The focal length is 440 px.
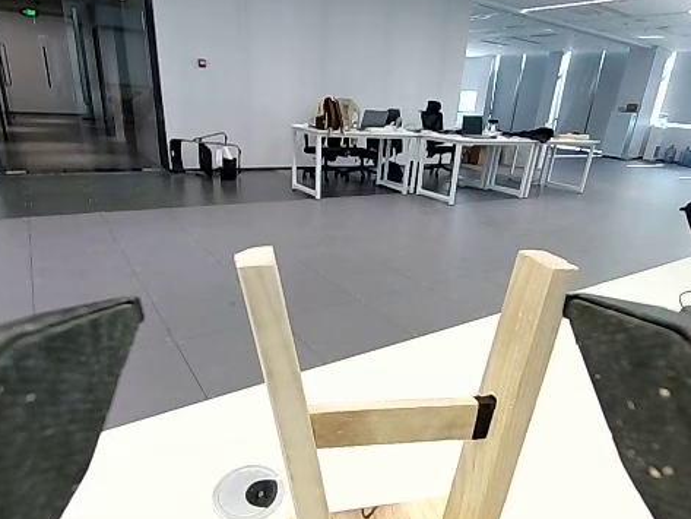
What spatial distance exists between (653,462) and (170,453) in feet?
1.42

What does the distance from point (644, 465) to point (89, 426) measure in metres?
0.10

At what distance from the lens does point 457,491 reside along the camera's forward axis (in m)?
0.27

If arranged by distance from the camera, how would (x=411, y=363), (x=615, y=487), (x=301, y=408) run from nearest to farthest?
1. (x=301, y=408)
2. (x=615, y=487)
3. (x=411, y=363)

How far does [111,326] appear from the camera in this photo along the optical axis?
8.8 centimetres

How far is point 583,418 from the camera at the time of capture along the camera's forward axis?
48.3cm

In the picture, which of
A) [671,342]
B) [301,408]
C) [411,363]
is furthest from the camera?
[411,363]

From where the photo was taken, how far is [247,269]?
0.512ft

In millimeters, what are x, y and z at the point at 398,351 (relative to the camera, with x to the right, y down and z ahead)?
(74, 131, 613)

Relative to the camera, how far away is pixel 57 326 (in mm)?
76

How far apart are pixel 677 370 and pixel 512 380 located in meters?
0.17

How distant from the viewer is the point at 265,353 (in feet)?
0.55

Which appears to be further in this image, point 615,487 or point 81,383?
point 615,487

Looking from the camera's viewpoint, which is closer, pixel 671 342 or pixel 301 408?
pixel 671 342

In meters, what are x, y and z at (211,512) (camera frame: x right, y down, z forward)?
(-0.108, 0.205, 0.352)

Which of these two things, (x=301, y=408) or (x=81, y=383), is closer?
(x=81, y=383)

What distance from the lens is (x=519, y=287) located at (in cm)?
21.0

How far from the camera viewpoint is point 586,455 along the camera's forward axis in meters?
0.43

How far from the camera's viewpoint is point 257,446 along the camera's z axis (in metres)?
0.42

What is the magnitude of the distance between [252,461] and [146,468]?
0.291 feet

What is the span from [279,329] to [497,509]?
187mm

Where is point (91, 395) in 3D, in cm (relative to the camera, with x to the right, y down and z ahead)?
(-4.5, 2.5, 8.2)
